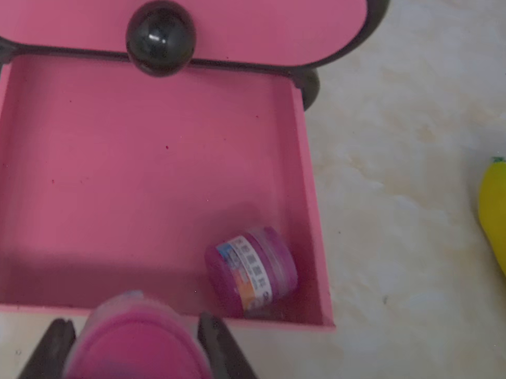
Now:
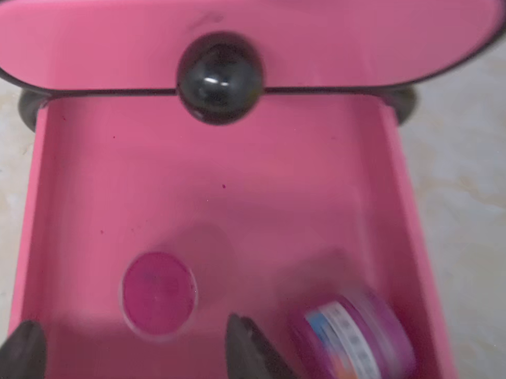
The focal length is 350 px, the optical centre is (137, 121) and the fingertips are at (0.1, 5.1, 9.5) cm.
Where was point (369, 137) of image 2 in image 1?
[282, 113]
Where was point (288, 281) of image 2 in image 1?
[207, 224]
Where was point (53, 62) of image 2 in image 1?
[22, 15]
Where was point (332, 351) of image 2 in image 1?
[234, 268]
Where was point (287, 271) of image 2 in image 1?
[207, 217]
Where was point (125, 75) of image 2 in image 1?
[84, 35]
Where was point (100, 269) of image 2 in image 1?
[49, 215]
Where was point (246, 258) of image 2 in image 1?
[175, 208]
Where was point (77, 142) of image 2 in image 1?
[37, 100]
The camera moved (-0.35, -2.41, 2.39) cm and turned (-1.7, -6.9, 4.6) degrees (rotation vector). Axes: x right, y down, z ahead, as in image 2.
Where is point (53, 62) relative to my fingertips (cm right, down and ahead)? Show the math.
Match in image 1: (22, 15)
Lens distortion: small, but non-square pixels can throw off triangulation
Depth ~ 12.5 cm
Right of the camera = (x - centre x) * depth / focal length = (53 - 137) * 12.5 / 350 = -3.0 cm
Down from the camera = (y - centre y) * depth / focal length = (62 - 121) * 12.5 / 350 = -2.1 cm
From the fingertips = (right, down, depth) - fingertips = (-3.0, -2.1, 12.5) - (0.1, 5.1, 9.5) = (-3.1, -7.2, 3.0) cm
Between the fingers? no
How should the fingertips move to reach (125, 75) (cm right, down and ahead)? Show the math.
Match in image 1: (84, 35)
Lens distortion: small
Without the rotation = (84, 35) rotated by (1.7, 6.9, -4.6) degrees = (119, 28)
Parallax in y = 28 - 75 = -47 px
Pixels from centre = 28 - 121 = -93 px
Depth = (focal length * move down - pixels from centre * move ahead) / parallax = (350 * (-2.41) - (-93) * 2.39) / (-47) = (-843.5 - (-222.27)) / (-47) = -621.23 / (-47) = 13.2 cm
Right of the camera = (x - centre x) * depth / focal length = (125 - 137) * 13.2 / 350 = -0.5 cm
Down from the camera = (y - centre y) * depth / focal length = (75 - 121) * 13.2 / 350 = -1.7 cm
From the fingertips = (right, down, depth) - fingertips = (-0.5, -1.7, 13.2) - (0.1, 5.1, 9.5) = (-0.6, -6.8, 3.7) cm
Between the fingers? no
